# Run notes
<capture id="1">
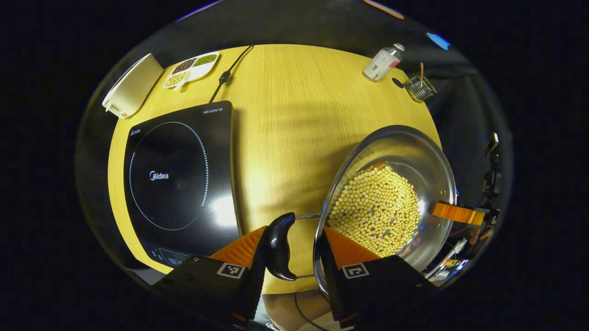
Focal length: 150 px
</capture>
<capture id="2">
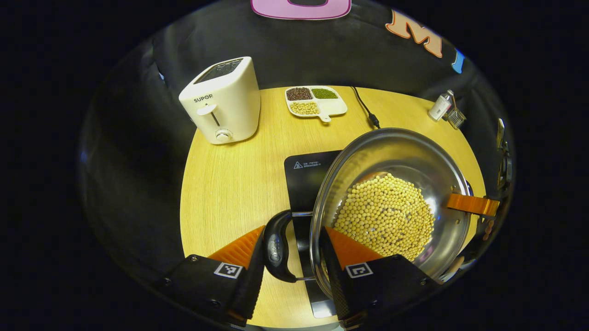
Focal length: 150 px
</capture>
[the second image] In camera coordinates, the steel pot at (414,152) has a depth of 6.6 in.
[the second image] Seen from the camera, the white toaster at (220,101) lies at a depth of 7.7 in.
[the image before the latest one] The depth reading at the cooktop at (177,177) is 6.8 in.
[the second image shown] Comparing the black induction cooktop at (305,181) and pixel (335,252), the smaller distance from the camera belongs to pixel (335,252).
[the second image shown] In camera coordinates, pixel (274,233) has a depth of 4.7 in.
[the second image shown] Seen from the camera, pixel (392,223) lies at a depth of 6.6 in.
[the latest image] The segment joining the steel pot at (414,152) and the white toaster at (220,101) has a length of 12.6 in.
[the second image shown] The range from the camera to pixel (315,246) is 4.3 in.
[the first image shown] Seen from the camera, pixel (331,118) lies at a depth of 10.7 in.
